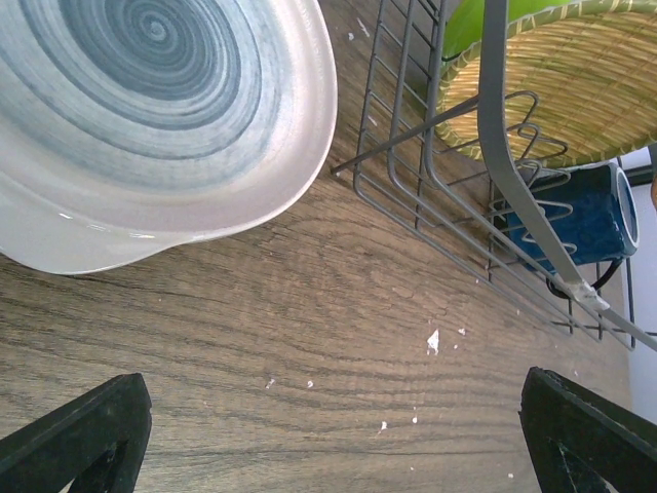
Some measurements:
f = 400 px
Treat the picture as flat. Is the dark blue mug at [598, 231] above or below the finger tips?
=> above
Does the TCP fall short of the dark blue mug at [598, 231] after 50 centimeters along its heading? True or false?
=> false
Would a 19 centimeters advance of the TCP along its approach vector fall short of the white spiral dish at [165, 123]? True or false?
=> false
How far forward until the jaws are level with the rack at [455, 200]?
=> ~11.8 centimeters
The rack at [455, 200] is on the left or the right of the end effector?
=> right
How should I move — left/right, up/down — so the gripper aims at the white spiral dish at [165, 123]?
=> left 7.1 centimeters, up 4.9 centimeters
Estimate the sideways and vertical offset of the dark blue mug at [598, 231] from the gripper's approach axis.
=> right 21.5 centimeters, down 5.1 centimeters
